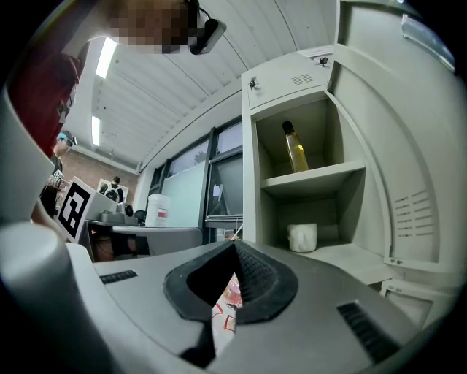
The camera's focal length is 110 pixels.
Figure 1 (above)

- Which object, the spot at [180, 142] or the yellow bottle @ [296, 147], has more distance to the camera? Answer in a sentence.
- I think the spot at [180, 142].
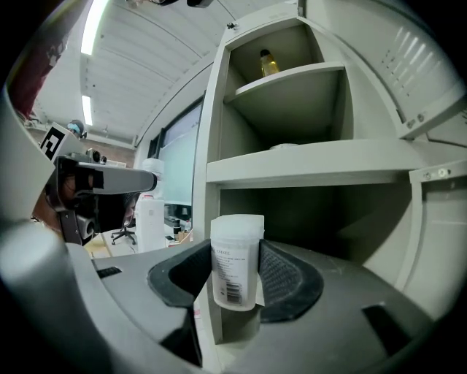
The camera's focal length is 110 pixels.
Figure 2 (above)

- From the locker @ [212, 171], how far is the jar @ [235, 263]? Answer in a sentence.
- It's about 11.8 cm.
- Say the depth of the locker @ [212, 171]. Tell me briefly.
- Depth: 15.6 cm.
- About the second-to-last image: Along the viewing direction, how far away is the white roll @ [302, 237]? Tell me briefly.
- 27.9 cm or so.
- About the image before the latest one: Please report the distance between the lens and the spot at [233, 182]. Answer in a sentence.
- That's 139.1 cm.
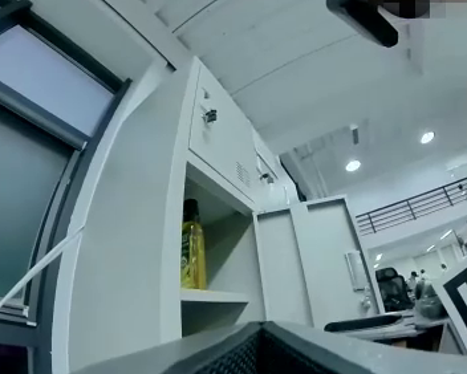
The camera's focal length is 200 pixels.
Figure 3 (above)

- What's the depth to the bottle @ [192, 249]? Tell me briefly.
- Around 38.5 cm.
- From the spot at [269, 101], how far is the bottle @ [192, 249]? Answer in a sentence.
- That's roughly 196.2 cm.
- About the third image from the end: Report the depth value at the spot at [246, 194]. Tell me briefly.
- About 25.1 cm.
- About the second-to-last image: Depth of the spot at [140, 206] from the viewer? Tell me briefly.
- Roughly 96.4 cm from the viewpoint.
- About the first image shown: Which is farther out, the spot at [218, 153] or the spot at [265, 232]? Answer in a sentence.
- I think the spot at [218, 153].
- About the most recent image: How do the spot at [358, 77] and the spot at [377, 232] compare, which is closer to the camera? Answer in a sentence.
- It looks like the spot at [358, 77] is nearer.
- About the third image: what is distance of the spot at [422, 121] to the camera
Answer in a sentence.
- The spot at [422, 121] sits about 406.1 cm away.
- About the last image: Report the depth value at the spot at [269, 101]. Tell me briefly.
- 200.8 cm or so.
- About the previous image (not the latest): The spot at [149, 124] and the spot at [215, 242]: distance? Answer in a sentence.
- They're about 360.3 cm apart.
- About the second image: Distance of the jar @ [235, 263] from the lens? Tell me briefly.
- Approximately 7.9 cm.
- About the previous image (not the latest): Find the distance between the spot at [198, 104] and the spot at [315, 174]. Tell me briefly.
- roughly 230.7 cm
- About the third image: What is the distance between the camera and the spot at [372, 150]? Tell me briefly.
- Maybe 506.0 cm.
